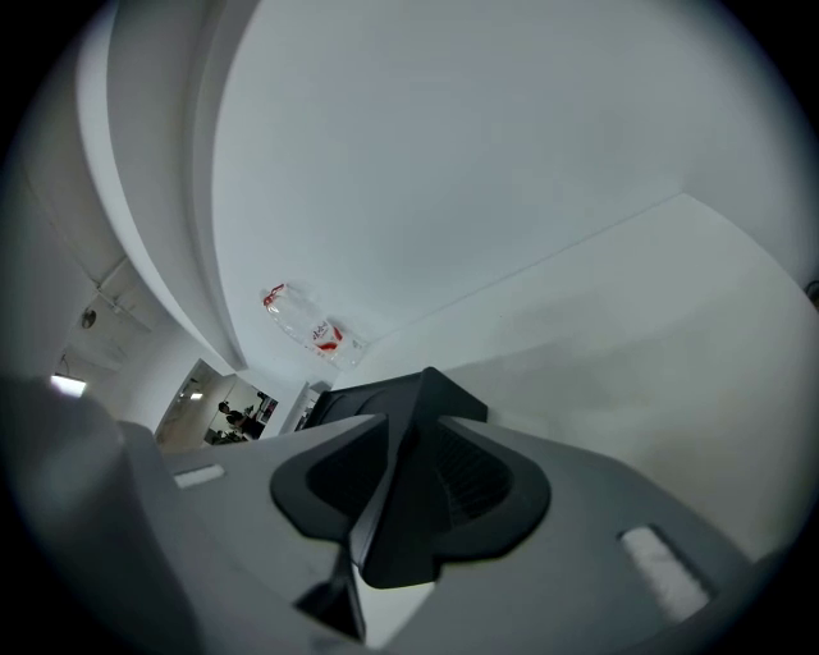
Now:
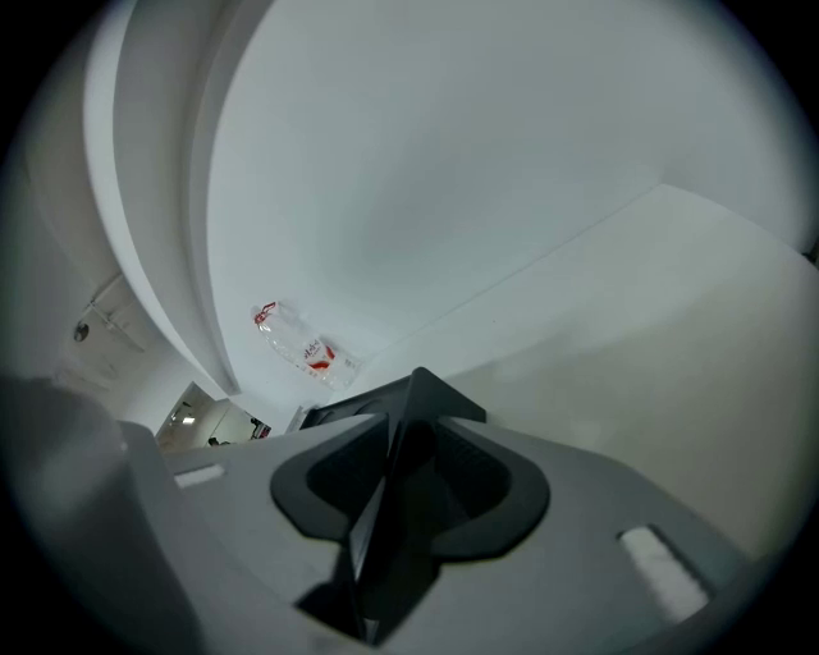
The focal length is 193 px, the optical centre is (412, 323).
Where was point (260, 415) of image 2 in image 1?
[267, 389]
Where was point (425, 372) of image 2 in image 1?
[433, 372]
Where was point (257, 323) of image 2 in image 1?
[266, 304]
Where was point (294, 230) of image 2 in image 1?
[302, 214]
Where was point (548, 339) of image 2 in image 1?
[553, 340]
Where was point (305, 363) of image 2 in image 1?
[313, 344]
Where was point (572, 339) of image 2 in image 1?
[576, 343]
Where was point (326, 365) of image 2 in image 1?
[334, 346]
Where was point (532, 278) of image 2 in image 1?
[543, 273]
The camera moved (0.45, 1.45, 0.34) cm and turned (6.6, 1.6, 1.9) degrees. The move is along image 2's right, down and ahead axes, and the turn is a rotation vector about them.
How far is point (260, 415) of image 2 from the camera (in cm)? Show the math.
Same point in image 1: (267, 389)
Lens distortion: too large to triangulate
Depth ≈ 155.7 cm
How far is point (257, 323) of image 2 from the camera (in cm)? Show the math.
Same point in image 1: (266, 304)
Lens distortion: too large to triangulate
Depth ≈ 39.1 cm
